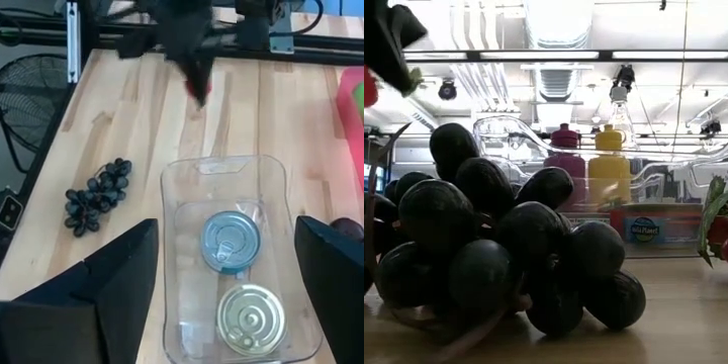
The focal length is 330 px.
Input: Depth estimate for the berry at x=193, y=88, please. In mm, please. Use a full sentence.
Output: Looking through the camera, the berry at x=193, y=88 is about 431 mm away.
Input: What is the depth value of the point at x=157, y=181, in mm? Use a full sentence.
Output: Seen from the camera, the point at x=157, y=181 lies at a depth of 560 mm.
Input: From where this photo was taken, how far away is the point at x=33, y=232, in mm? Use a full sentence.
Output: In this image, the depth of the point at x=33, y=232 is roughly 520 mm.
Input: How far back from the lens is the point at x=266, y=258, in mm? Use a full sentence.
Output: The estimated depth of the point at x=266, y=258 from the camera is 483 mm.
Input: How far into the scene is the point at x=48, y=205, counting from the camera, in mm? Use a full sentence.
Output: The point at x=48, y=205 is at a depth of 543 mm.
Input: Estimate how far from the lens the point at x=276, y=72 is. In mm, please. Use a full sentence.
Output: The distance between the lens and the point at x=276, y=72 is 688 mm.
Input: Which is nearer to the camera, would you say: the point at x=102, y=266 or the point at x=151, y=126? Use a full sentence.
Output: Between the point at x=102, y=266 and the point at x=151, y=126, the one that comes first in depth is the point at x=102, y=266.
